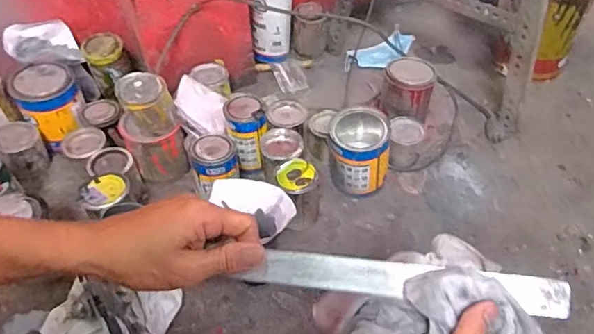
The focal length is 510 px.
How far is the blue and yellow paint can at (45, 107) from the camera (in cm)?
89.6
